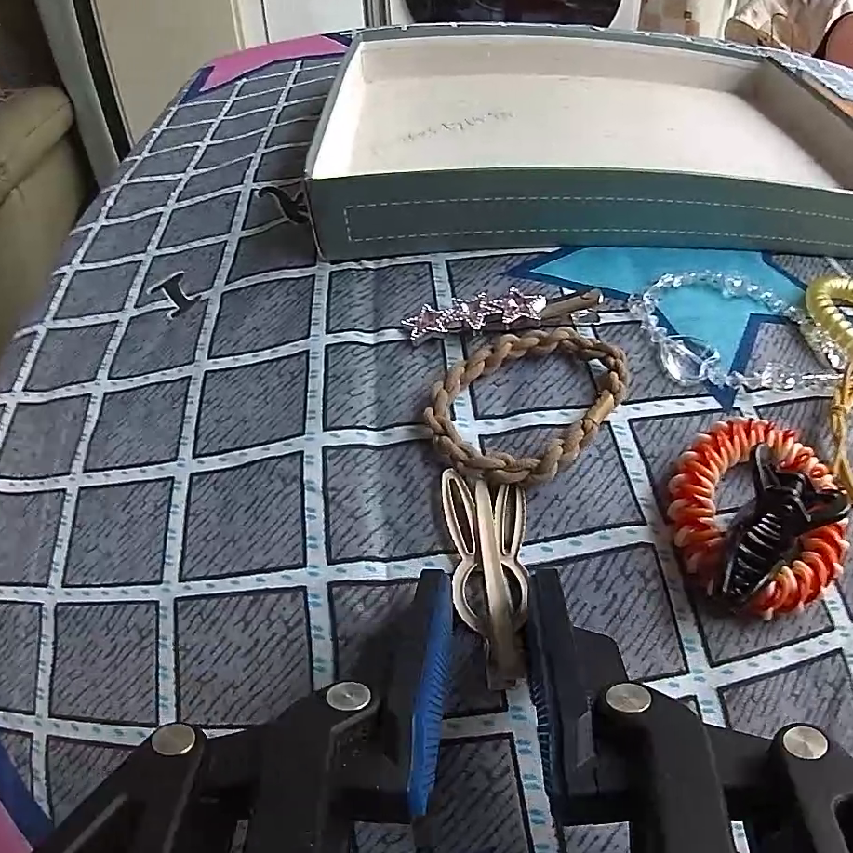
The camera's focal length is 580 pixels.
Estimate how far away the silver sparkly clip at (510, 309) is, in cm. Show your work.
Physical size ≈ 6.4 cm
Endpoints: (403, 321), (602, 299)
Apparent size = √((602 - 403)² + (321 - 299)²) = 200 px
Depth = focal length × physical size / apparent size = 580 × 6.4 / 200 = 18.6 cm
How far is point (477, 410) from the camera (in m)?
0.163
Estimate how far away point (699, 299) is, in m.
0.193
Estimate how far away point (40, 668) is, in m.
0.114
